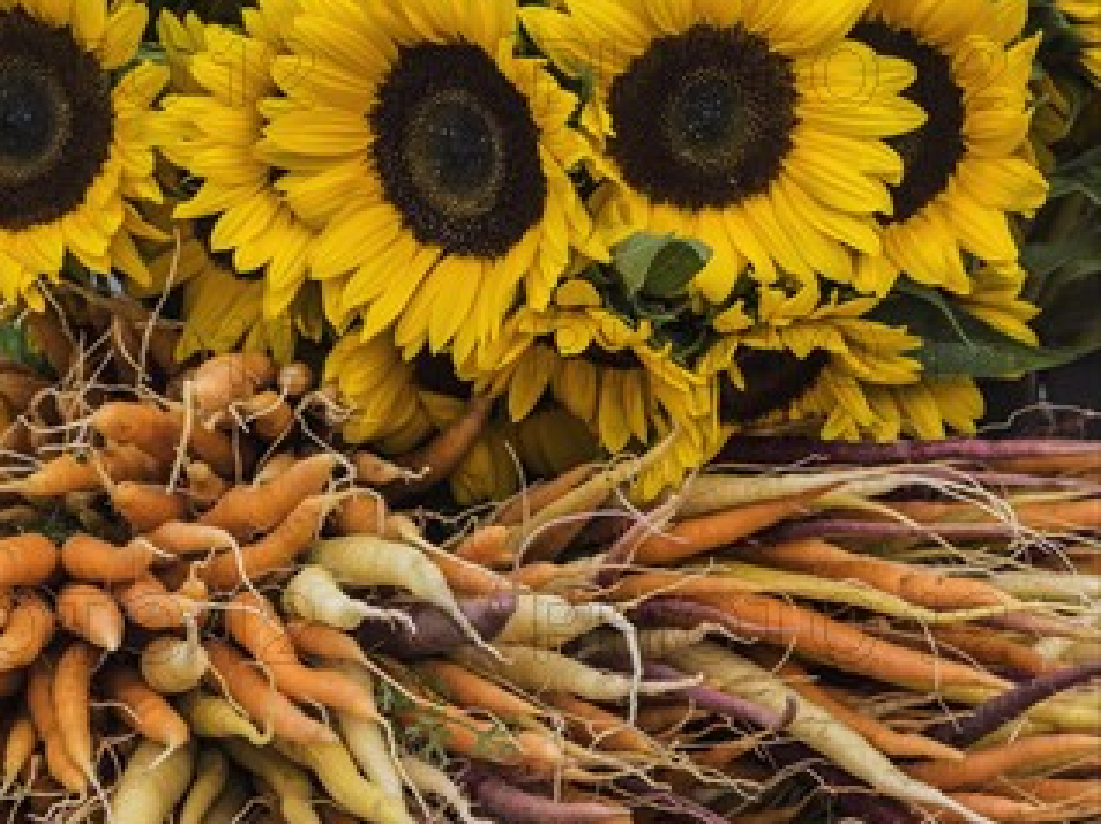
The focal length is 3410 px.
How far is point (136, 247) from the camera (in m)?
1.322
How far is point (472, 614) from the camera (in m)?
1.210
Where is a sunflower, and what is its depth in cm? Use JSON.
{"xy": [427, 154], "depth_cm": 125.6}
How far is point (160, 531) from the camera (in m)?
1.220
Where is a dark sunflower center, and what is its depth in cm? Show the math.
Position in the image: (12, 122)
Endpoints: (8, 226), (15, 12)
Size in the image = sqrt((15 - 8)^2 + (226 - 12)^2) = 214 px
Actual size: about 8.1 cm
Distance = focal length * actual size / size in the image = 3410 * 8.1 / 214 = 129.1 cm
